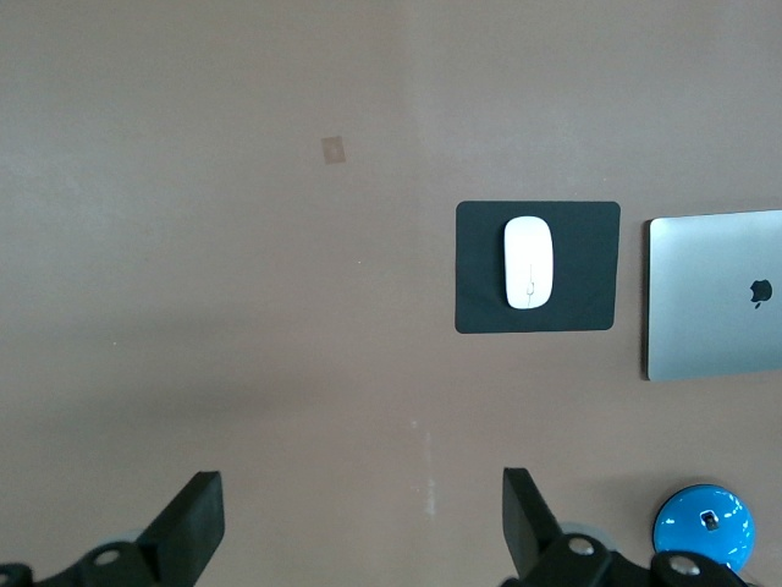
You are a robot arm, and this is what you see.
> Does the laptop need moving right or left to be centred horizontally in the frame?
left
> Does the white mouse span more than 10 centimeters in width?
no
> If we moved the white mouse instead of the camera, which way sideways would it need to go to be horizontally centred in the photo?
left
